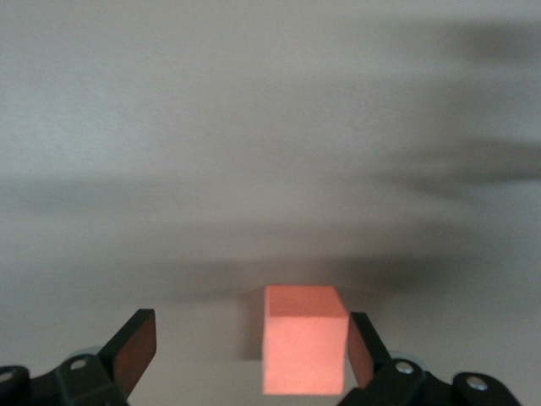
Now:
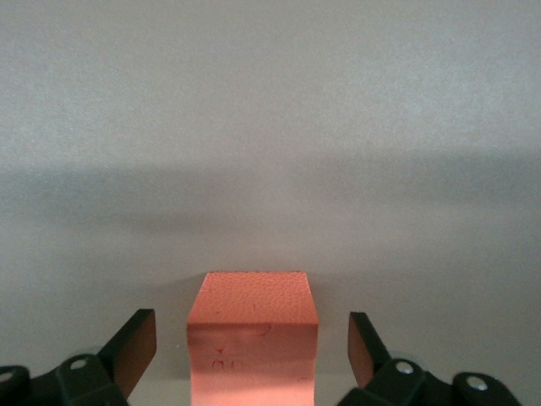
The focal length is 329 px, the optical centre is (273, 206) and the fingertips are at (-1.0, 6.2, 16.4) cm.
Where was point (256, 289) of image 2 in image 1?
[300, 297]
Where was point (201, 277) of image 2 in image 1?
[262, 289]
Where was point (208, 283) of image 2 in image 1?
[270, 293]
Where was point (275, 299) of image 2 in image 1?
[312, 303]
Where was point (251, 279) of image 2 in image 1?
[297, 290]
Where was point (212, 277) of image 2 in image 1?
[271, 289]
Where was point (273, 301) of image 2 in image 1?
[310, 304]
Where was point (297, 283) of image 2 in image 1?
[328, 292]
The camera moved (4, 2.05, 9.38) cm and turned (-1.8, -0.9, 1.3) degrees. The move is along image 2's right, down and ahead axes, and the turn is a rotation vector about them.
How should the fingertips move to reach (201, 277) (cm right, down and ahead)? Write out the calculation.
Match in image 1: (262, 289)
Lens distortion: small
Corrected for the turn = (262, 289) rotated by (1.8, 0.9, -1.3) degrees = (269, 278)
Parallax in x = 269 - 201 = 68 px
Pixels from centre = 269 - 273 = -4 px
Depth = (focal length * move right - pixels from centre * move ahead) / parallax = (329 * 4 - (-4) * 9.38) / 68 = (1316 - (-37.52)) / 68 = 1353.52 / 68 = 19.9 cm
Right of the camera = (x - centre x) * depth / focal length = (201 - 273) * 19.9 / 329 = -4.4 cm
Down from the camera = (y - centre y) * depth / focal length = (277 - 206) * 19.9 / 329 = 4.3 cm
Offset = (right, down, depth) - fingertips = (-4.4, 4.3, 19.9) - (-1.0, 6.2, 16.4) = (-3.4, -1.9, 3.5) cm
Between the fingers? no
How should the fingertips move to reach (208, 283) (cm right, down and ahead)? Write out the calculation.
Match in image 1: (270, 293)
Lens distortion: small
Corrected for the turn = (270, 293) rotated by (1.8, 0.9, -1.3) degrees = (277, 282)
Parallax in x = 277 - 208 = 69 px
Pixels from centre = 277 - 273 = 4 px
Depth = (focal length * move right - pixels from centre * move ahead) / parallax = (329 * 4 - 4 * 9.38) / 69 = (1316 - 37.52) / 69 = 1278.48 / 69 = 18.5 cm
Right of the camera = (x - centre x) * depth / focal length = (208 - 273) * 18.5 / 329 = -3.7 cm
Down from the camera = (y - centre y) * depth / focal length = (283 - 206) * 18.5 / 329 = 4.3 cm
Offset = (right, down, depth) - fingertips = (-3.7, 4.3, 18.5) - (-1.0, 6.2, 16.4) = (-2.7, -1.9, 2.1) cm
Between the fingers? no
